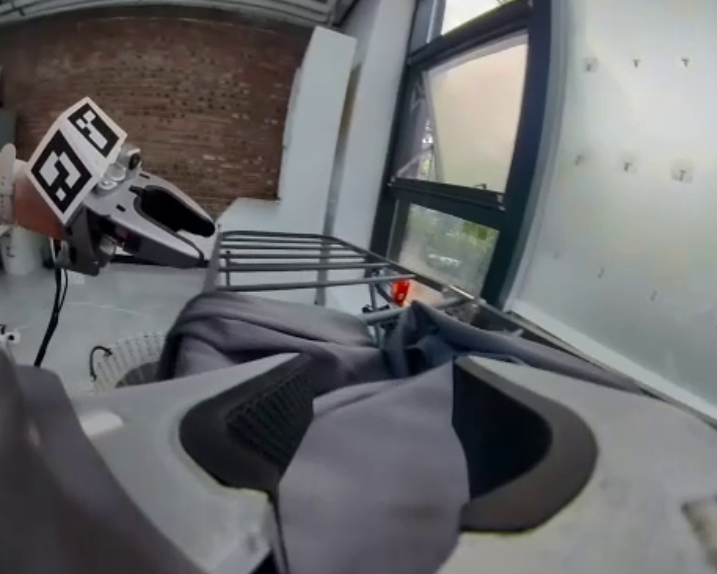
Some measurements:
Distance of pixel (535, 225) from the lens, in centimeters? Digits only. 61.4
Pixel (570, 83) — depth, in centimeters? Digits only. 39.6
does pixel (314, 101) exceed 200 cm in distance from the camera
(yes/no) no
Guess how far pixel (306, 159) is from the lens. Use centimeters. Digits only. 115.9
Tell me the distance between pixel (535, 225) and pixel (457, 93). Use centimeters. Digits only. 83.1
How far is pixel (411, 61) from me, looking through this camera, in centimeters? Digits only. 96.4
